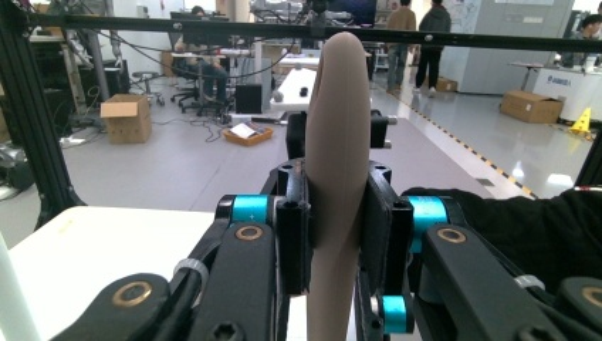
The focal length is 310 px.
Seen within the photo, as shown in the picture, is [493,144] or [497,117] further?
[497,117]

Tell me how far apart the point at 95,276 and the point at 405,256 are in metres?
0.517

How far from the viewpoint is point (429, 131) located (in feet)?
11.160

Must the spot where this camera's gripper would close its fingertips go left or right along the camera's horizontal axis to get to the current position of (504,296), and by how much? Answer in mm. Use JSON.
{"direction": "right", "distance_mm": 24}

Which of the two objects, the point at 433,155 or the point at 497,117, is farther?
the point at 497,117

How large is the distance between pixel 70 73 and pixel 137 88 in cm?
74.9

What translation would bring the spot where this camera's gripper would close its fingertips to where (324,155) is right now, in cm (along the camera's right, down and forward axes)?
(-0.3, -1.2, -2.3)

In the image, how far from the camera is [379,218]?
8.2 cm

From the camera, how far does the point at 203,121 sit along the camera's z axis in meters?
3.431

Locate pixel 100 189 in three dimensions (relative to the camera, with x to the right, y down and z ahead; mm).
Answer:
(-1270, 122, 1933)

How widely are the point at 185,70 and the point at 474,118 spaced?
3571 millimetres

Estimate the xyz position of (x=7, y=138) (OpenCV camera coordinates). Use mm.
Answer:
(-2311, -250, 2411)

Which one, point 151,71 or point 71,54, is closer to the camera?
point 71,54

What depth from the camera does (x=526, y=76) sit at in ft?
13.534

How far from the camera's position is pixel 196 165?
2346 mm

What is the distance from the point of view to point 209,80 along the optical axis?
361.8 centimetres

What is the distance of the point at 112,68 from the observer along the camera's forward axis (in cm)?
314.8

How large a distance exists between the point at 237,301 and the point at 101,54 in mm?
3740

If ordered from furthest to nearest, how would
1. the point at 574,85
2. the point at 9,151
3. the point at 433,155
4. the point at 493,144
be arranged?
the point at 574,85 → the point at 493,144 → the point at 433,155 → the point at 9,151

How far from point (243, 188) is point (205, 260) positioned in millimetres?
2027

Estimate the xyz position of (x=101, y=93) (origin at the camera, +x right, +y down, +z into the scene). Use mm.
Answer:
(-2007, -776, 3074)

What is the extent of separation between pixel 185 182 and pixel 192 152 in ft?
1.843

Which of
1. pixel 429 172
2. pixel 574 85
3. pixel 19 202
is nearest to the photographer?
pixel 19 202

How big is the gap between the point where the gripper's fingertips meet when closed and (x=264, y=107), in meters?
3.649

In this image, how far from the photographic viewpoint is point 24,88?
103.0 centimetres

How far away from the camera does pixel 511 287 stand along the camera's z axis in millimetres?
53

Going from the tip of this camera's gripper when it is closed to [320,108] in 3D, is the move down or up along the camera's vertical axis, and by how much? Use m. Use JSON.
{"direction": "up", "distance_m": 0.025}
